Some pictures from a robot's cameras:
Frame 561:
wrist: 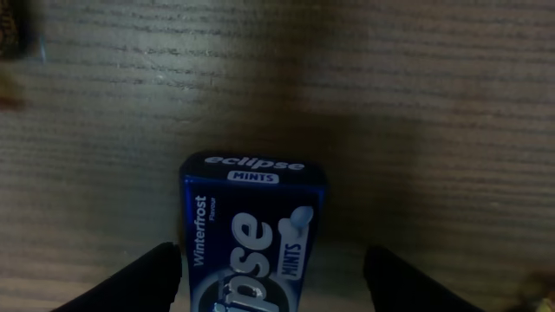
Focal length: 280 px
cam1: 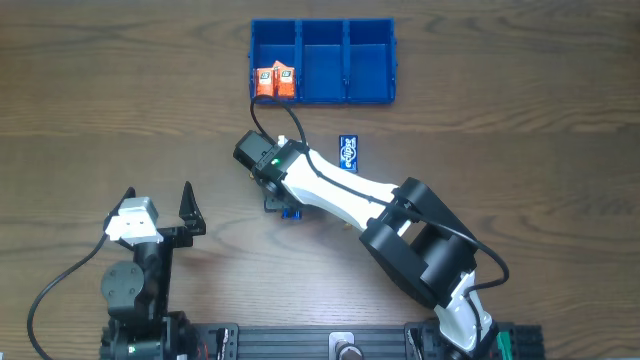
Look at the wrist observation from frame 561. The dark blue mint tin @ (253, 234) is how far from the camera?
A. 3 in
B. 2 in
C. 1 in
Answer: A
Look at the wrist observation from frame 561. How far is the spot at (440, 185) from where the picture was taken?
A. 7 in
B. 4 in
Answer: B
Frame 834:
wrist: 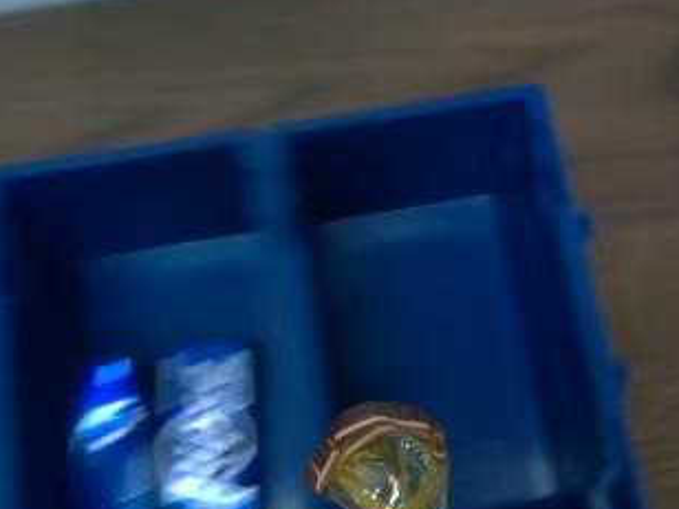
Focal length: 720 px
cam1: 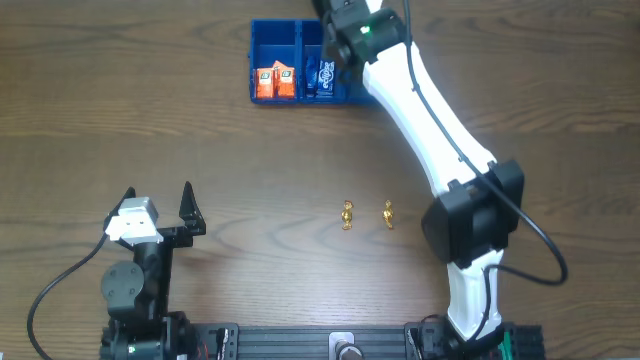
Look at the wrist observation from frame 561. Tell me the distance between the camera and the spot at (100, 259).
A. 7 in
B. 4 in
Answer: B
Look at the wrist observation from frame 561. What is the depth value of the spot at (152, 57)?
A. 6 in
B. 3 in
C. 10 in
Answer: B
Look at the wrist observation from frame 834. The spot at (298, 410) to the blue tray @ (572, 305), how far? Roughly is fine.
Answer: 4 in
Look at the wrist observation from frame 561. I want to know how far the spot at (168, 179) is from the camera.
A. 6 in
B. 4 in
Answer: B
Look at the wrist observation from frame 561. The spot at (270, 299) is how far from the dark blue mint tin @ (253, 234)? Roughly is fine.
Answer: 1 in
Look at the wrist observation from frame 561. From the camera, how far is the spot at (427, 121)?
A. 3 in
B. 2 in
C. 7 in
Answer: A
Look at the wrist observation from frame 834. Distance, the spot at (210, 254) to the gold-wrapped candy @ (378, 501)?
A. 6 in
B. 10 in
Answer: B
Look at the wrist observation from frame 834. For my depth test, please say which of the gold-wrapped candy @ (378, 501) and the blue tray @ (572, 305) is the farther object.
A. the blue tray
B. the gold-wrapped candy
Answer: A
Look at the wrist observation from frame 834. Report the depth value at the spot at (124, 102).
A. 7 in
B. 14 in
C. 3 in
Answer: B
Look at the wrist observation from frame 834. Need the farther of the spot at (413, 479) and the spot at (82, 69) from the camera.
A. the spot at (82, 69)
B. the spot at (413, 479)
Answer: A
